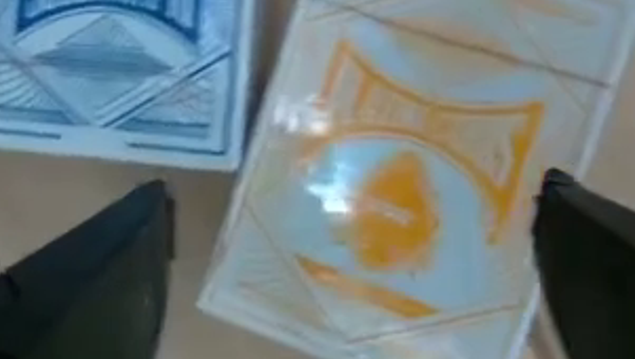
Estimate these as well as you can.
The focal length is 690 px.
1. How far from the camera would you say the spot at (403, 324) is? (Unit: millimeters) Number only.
144
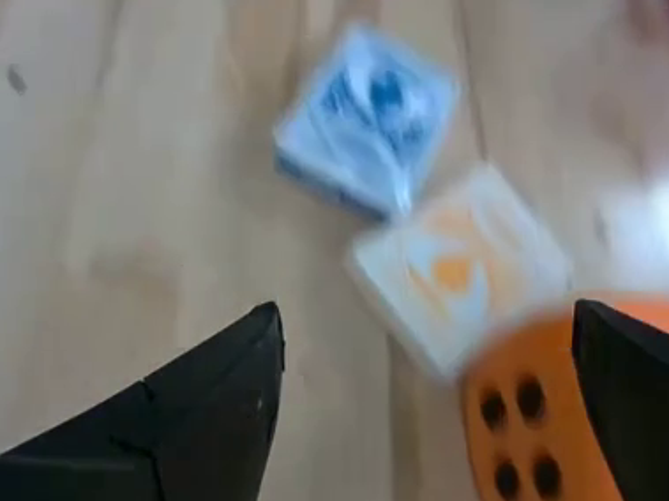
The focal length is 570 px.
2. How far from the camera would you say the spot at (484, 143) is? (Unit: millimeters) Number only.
310
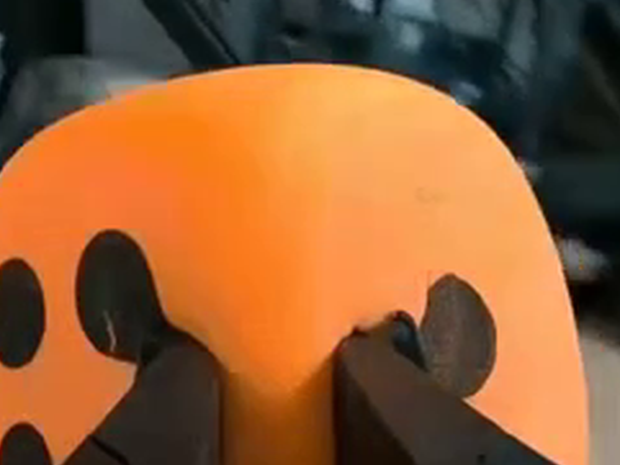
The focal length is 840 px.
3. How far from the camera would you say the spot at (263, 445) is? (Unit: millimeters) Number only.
89
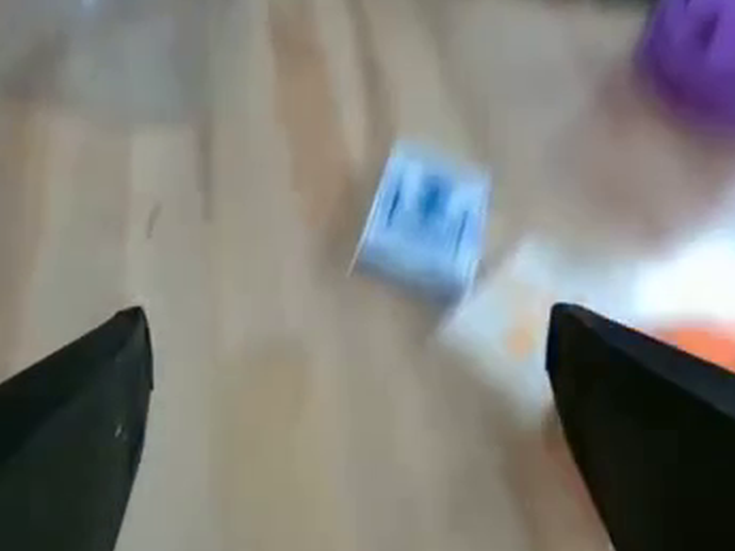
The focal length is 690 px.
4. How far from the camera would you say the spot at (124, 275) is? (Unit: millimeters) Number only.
330
